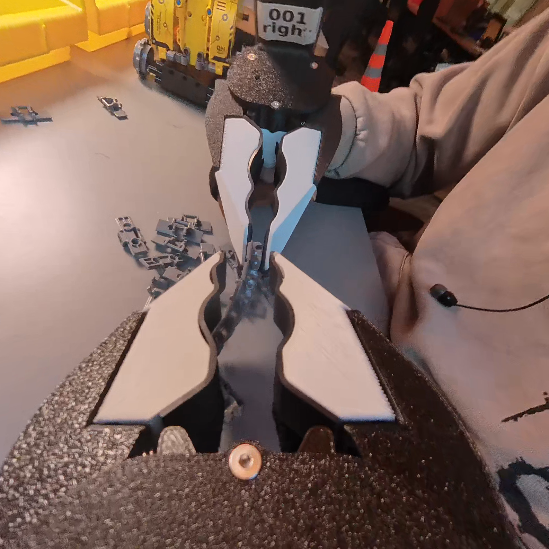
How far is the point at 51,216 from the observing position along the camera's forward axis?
0.196 meters

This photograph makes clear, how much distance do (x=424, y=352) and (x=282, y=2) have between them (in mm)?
254

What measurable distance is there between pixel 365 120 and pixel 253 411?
12.09 inches

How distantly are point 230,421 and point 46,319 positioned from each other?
0.128 metres

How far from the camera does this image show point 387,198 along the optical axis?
0.409 metres

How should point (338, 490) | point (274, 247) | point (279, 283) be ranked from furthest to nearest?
point (274, 247) > point (279, 283) > point (338, 490)

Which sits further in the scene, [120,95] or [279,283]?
[120,95]

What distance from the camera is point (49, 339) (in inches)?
5.98

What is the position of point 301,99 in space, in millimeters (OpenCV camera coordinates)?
(17, -117, 195)

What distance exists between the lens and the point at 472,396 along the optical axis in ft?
0.648

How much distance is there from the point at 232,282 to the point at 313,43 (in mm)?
179

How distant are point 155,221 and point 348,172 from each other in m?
0.234

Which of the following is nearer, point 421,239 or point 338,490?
point 338,490

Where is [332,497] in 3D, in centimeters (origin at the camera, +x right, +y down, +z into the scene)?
(1.0, 3.8, 4.7)

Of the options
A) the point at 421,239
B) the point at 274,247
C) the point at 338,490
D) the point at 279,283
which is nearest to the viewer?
the point at 338,490

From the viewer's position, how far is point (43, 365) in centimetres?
14.4

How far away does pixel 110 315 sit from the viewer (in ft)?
0.572

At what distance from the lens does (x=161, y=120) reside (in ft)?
1.050

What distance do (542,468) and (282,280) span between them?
0.611 ft

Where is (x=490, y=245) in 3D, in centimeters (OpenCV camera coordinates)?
(17.2, -2.3, 24.0)

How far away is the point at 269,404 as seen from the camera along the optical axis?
18.5 centimetres

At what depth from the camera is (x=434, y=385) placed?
0.220 metres
